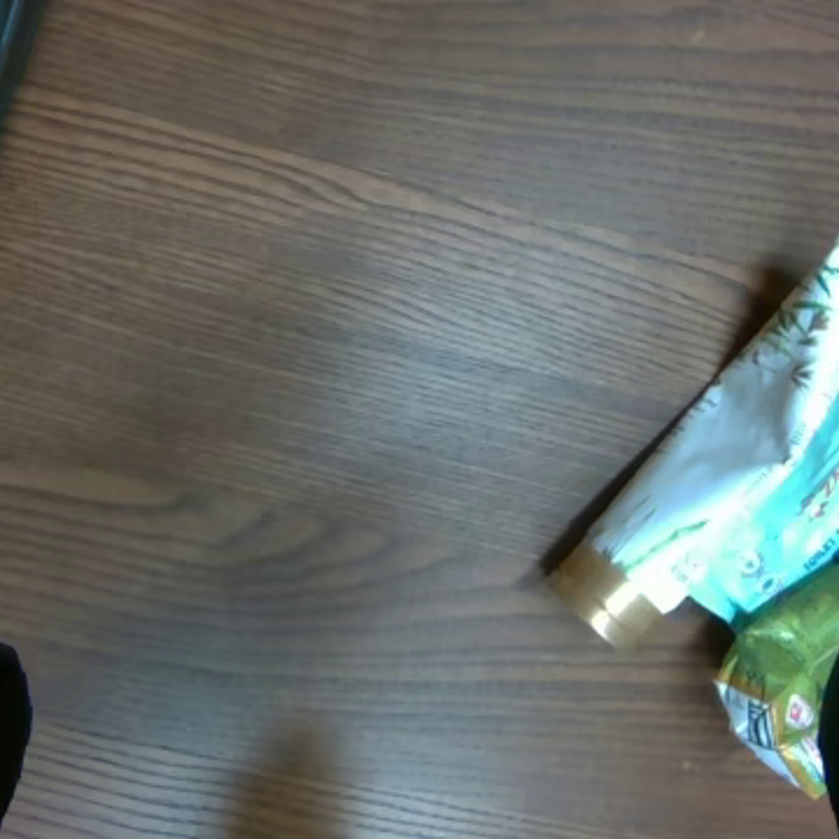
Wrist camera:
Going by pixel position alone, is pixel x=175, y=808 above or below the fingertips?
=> below
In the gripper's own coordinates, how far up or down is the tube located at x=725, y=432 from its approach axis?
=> 8.3 cm down
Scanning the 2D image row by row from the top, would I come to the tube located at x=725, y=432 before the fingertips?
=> yes
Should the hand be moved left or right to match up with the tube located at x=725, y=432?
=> right
